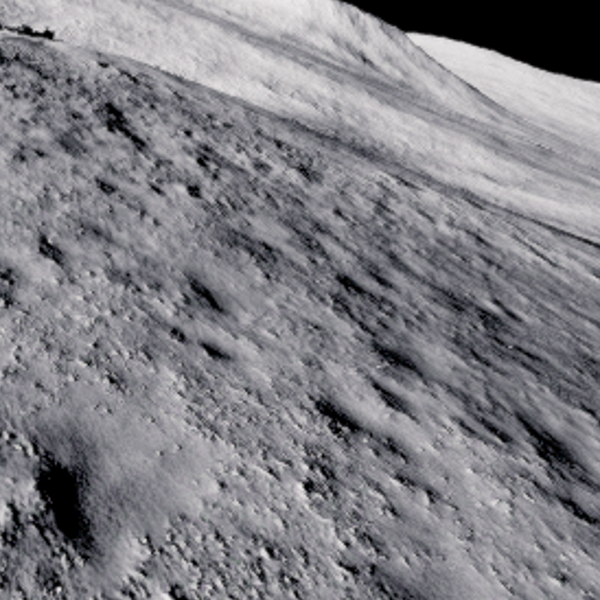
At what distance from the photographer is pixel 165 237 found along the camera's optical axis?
32.0 ft

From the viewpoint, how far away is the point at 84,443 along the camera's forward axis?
522 cm

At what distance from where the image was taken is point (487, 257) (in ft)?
55.3

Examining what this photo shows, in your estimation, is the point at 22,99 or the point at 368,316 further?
the point at 22,99

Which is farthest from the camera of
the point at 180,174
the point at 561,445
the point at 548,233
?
the point at 548,233

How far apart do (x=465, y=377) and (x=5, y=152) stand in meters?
7.44

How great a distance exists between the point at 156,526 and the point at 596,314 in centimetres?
1290

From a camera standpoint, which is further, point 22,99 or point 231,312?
point 22,99

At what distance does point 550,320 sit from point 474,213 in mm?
9284

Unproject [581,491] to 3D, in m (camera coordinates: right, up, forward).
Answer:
(2.70, -1.77, 7.89)

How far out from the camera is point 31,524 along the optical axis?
14.3 feet

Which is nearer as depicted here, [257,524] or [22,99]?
[257,524]

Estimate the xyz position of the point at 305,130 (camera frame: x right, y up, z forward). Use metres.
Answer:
(0.18, 7.16, 28.70)

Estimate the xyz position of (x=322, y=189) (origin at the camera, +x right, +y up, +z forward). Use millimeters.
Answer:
(508, 2774, 17095)

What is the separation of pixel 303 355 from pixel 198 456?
8.60ft

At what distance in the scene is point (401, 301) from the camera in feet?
37.2

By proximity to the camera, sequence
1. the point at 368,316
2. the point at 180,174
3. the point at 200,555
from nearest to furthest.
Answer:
1. the point at 200,555
2. the point at 368,316
3. the point at 180,174

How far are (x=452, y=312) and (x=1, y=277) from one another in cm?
735

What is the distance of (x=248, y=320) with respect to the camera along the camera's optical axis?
834 centimetres

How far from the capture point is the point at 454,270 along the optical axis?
14.5 m

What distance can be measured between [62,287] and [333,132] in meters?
72.9

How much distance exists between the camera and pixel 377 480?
6464 millimetres

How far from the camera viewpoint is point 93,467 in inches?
198
